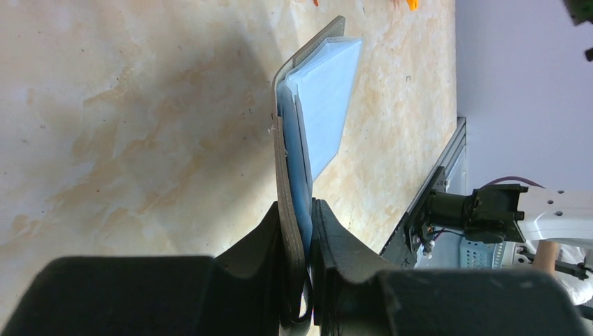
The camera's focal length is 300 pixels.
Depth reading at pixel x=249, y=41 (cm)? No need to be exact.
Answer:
Around 21 cm.
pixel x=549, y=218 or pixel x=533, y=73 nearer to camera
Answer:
Pretty sure it's pixel x=549, y=218.
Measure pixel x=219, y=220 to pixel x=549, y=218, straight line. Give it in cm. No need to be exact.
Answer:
That's roughly 44 cm.
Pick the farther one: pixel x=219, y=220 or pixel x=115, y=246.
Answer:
It would be pixel x=219, y=220.
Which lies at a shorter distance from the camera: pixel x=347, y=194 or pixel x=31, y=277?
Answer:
Pixel x=31, y=277, by the look of it.
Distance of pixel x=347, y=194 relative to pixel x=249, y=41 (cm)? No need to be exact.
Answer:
Just about 19 cm.
